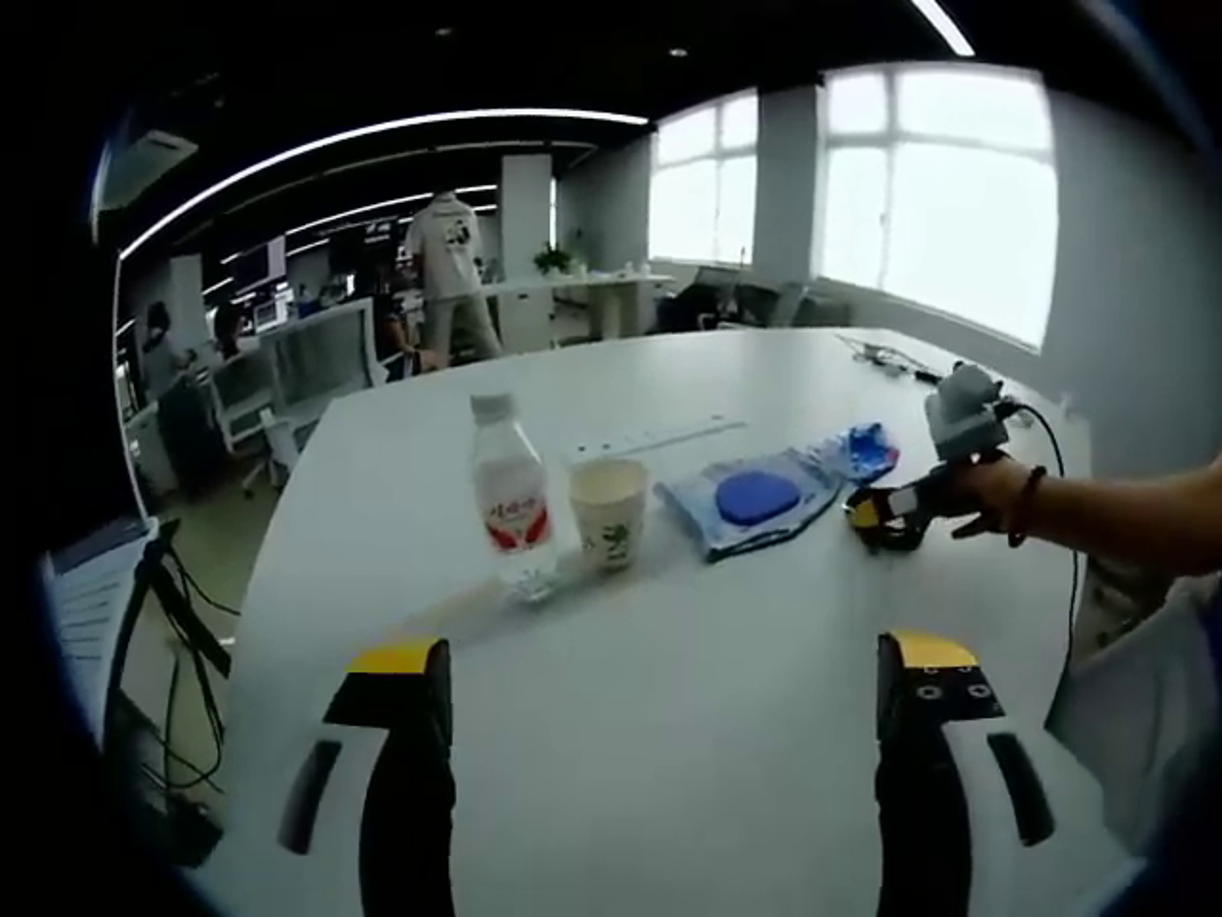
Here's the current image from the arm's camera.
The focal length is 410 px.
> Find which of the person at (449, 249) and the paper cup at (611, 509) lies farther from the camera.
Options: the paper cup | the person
the person
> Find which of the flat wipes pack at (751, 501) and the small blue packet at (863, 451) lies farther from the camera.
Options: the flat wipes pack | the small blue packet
the small blue packet
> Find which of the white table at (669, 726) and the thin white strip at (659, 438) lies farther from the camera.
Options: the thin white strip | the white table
the thin white strip
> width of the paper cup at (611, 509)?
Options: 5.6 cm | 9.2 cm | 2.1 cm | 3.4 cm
5.6 cm
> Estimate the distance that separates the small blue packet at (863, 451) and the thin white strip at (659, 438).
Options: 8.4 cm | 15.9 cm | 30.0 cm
30.0 cm
